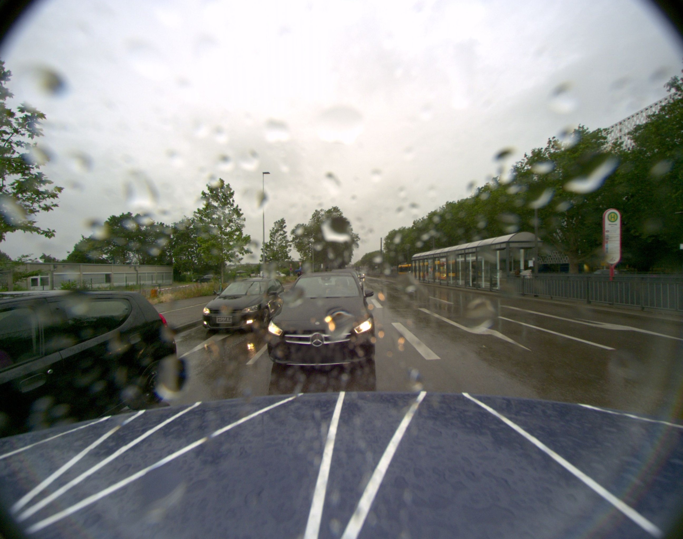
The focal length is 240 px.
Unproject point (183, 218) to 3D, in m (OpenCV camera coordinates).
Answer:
(-39.60, -13.18, 59.38)

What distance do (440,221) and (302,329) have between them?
62981 millimetres

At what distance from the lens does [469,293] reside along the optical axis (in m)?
14.5

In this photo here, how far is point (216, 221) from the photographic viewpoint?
17.8 m

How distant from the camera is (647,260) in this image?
37.2m

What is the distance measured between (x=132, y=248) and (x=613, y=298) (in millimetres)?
74310

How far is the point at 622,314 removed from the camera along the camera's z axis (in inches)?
273

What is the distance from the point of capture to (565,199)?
31.4 meters

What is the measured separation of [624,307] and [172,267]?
6272 centimetres

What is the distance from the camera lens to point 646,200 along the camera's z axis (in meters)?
22.3

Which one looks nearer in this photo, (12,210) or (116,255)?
(12,210)

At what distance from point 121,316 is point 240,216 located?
18.0 m

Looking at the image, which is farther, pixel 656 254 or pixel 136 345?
pixel 656 254

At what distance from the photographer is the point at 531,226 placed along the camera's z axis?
35030mm

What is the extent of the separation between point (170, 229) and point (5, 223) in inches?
2391

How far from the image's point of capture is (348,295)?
597cm

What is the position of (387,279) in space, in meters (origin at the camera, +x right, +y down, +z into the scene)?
(7.43, 1.20, 40.07)

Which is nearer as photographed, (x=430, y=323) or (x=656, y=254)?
(x=430, y=323)

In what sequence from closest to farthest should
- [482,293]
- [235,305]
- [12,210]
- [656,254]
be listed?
[235,305], [12,210], [482,293], [656,254]

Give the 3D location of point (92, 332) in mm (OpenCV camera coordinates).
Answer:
(-2761, 666, 2647)

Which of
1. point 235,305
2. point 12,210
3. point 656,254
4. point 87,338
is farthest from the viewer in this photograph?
point 656,254

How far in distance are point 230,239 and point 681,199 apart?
3506 centimetres

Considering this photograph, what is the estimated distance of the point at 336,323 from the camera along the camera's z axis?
3643 millimetres
